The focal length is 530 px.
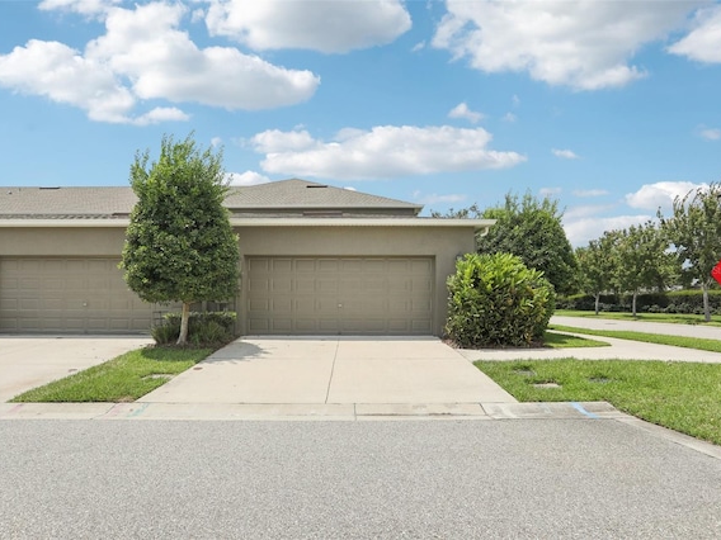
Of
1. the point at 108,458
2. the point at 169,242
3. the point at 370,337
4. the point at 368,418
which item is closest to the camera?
the point at 108,458

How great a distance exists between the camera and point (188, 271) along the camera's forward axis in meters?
11.1

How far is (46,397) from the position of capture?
7131mm

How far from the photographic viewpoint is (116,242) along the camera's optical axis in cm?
1435

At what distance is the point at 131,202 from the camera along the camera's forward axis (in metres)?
19.8

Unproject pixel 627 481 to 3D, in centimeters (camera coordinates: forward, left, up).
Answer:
(435, -217, -172)

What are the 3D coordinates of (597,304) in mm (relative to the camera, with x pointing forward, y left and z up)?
(36720, -16226, -2395)

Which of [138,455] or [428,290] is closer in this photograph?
[138,455]

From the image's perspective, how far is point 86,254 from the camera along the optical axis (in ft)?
47.1

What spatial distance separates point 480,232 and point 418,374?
23.3 ft

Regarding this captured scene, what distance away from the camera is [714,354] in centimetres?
1192

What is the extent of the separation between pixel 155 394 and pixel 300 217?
781 cm

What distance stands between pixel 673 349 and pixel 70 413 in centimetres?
1267

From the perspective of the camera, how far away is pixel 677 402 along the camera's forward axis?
6.85m

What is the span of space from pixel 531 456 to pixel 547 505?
1125 mm

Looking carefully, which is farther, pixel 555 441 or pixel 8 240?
pixel 8 240

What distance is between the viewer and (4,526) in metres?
3.47

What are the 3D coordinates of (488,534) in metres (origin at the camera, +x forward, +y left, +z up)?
(3.41, -0.82, -1.69)

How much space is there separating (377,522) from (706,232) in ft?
88.9

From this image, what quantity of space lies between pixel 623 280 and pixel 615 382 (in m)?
26.3

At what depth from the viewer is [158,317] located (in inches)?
569

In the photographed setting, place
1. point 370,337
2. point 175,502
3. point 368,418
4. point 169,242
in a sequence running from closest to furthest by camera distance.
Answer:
point 175,502 → point 368,418 → point 169,242 → point 370,337

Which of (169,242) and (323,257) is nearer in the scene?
(169,242)
